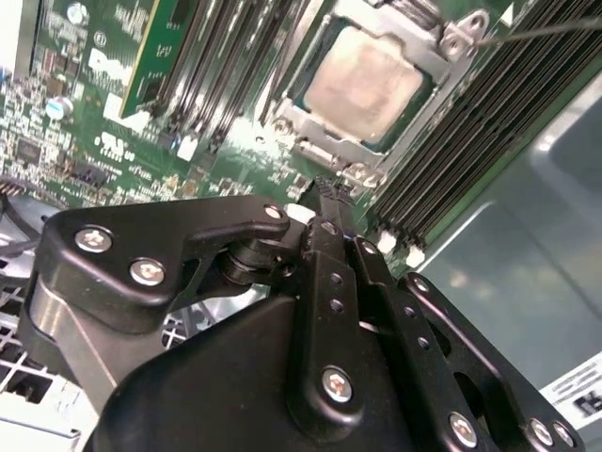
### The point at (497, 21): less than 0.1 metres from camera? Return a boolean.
False

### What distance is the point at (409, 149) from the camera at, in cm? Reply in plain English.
From the lens, the point at (409, 149) is about 18.9 centimetres away.

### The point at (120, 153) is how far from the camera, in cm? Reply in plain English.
In camera coordinates, the point at (120, 153) has a depth of 19.3 centimetres.

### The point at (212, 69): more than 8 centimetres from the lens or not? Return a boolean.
True

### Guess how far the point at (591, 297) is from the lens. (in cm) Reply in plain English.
The camera sees the point at (591, 297) at a depth of 13.4 centimetres.

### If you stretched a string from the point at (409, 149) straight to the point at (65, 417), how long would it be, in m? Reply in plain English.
The Euclidean distance from the point at (409, 149) to the point at (65, 417) measures 0.228 metres.

